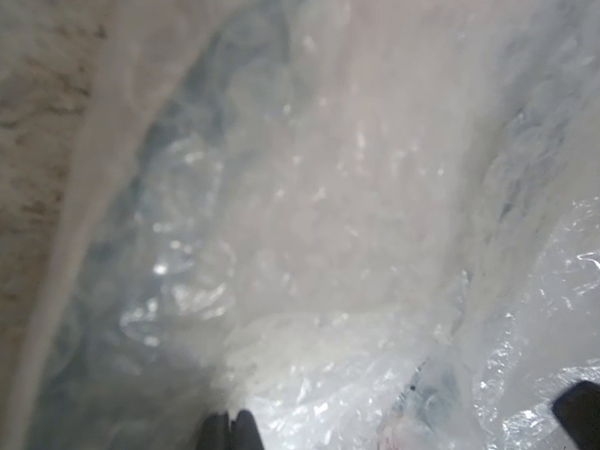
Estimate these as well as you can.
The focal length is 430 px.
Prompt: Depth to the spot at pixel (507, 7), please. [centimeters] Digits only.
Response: 10.4

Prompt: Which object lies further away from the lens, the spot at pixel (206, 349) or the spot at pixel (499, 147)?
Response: spot at pixel (499, 147)

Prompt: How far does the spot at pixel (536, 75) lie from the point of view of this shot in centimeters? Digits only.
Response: 13.8

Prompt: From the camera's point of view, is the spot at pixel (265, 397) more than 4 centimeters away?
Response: yes

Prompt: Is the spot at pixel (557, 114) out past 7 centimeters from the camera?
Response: yes

